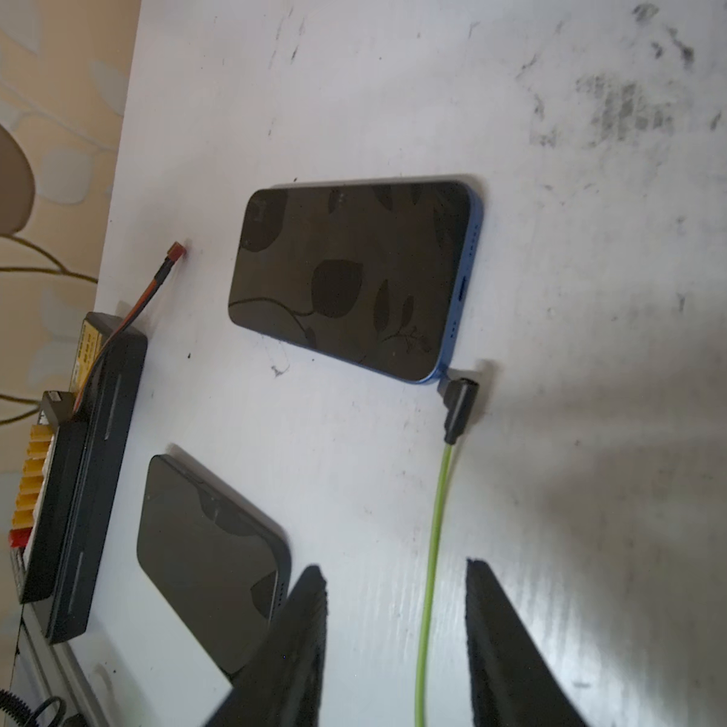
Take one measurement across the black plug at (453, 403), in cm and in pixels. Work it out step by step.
Real size ≈ 2.0 cm
Opposite edges: (445, 440), (460, 378)
Size in pixels = sqrt((460 - 445)^2 + (440 - 378)^2) = 64 px
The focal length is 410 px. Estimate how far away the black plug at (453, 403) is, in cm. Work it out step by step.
Depth = focal length * real size / size in pixels = 410 * 2.0 / 64 = 12.8 cm
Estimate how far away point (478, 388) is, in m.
0.14
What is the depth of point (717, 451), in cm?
9.9
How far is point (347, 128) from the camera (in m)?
0.20
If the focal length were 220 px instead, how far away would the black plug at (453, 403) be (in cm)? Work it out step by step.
Depth = focal length * real size / size in pixels = 220 * 2.0 / 64 = 6.9 cm
